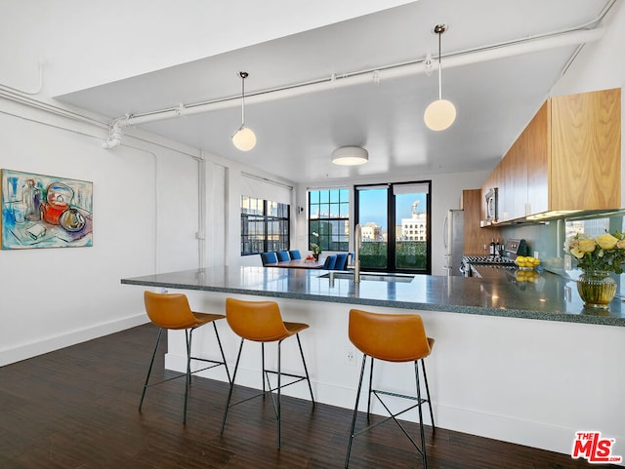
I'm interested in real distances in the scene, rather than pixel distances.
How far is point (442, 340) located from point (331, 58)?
231cm

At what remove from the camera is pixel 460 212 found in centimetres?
645

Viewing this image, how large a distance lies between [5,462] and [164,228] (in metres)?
3.49

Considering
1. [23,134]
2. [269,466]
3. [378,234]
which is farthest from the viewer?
[378,234]

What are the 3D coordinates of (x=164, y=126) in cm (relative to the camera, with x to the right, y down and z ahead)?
(-204, -149, 452)

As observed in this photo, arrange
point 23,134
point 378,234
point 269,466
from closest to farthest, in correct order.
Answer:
point 269,466
point 23,134
point 378,234

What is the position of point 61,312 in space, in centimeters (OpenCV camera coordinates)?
(-285, 89, 373)

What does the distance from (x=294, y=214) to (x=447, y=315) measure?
24.0 feet

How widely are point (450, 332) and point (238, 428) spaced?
1544 millimetres

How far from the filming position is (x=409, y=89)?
126 inches

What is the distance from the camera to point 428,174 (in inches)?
308

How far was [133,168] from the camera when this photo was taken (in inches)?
179

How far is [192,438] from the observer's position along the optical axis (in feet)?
6.84

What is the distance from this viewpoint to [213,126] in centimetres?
449

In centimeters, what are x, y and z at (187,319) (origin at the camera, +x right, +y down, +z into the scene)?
(-89, 61, 234)

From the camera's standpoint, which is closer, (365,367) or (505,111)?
(365,367)

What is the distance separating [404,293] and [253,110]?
2.84 m

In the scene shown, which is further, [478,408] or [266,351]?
[266,351]

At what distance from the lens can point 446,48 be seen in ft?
8.18

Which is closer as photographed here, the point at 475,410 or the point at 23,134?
the point at 475,410

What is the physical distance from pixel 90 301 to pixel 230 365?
234 centimetres

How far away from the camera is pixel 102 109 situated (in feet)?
12.8

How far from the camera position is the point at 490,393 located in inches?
81.6
